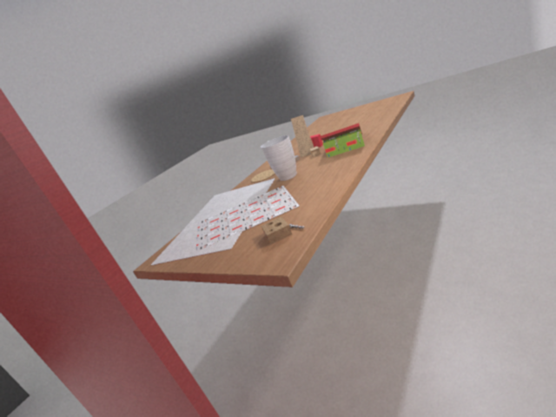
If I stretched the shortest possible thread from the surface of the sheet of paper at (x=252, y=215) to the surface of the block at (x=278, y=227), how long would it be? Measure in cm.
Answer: 7.2 cm
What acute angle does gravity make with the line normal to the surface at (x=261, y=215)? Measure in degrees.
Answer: 0°
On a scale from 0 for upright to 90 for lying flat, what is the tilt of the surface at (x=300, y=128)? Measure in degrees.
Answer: 17°
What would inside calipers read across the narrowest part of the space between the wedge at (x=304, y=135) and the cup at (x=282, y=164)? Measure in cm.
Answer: 15.8 cm
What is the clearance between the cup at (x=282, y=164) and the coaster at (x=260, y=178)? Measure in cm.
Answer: 6.1 cm
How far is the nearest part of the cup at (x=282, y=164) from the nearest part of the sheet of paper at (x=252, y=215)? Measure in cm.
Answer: 4.6 cm
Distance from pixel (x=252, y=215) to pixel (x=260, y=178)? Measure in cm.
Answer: 31.7 cm
